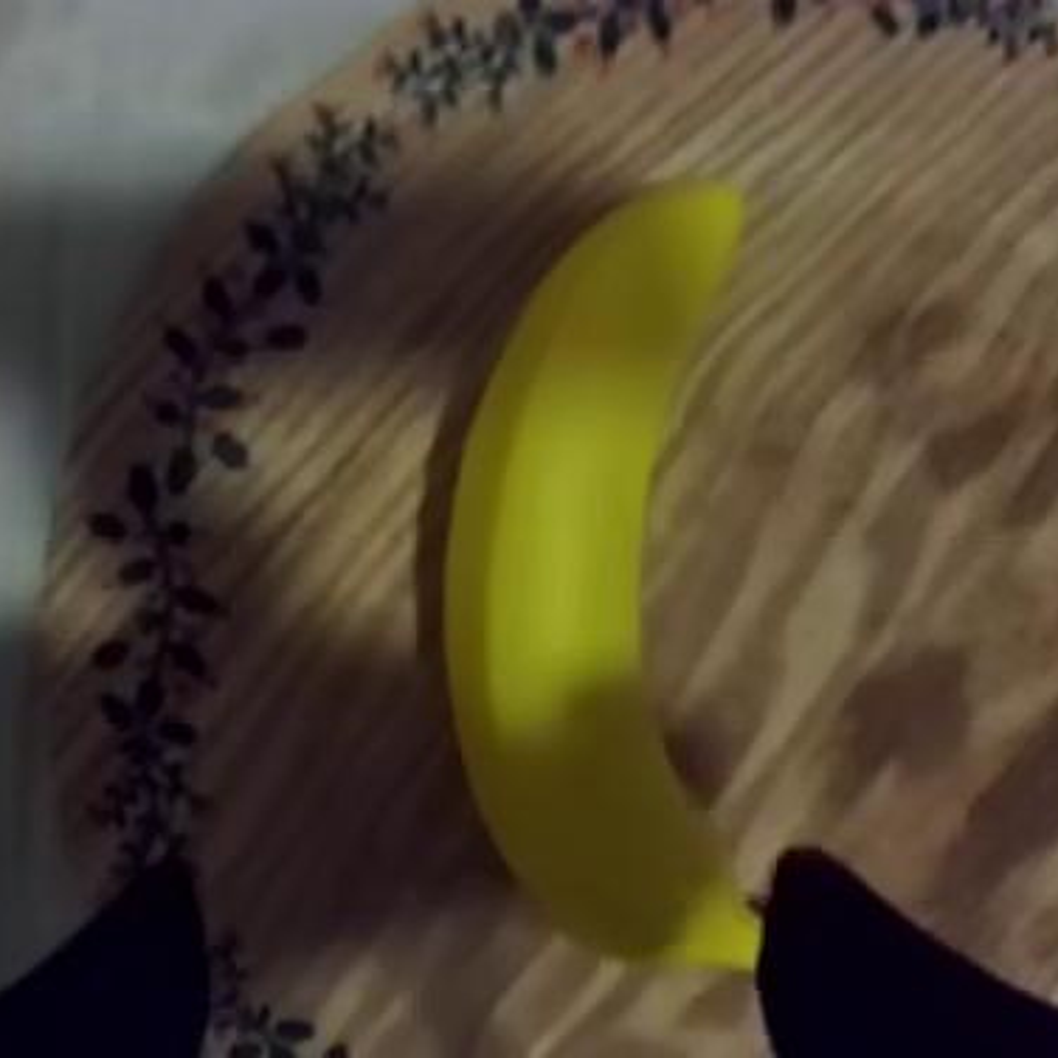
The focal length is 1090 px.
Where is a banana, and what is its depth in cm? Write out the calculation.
Location: (603, 837)
Opposite edges: (589, 231), (605, 951)
Apparent span = √((605 − 589)² + (951 − 231)²) = 720 px
Real span ≈ 14.7 cm
Depth = focal length × real span / apparent span = 1090 × 14.7 / 720 = 22.3 cm
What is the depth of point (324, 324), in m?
0.22
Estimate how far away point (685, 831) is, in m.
0.22
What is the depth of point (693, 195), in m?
0.21
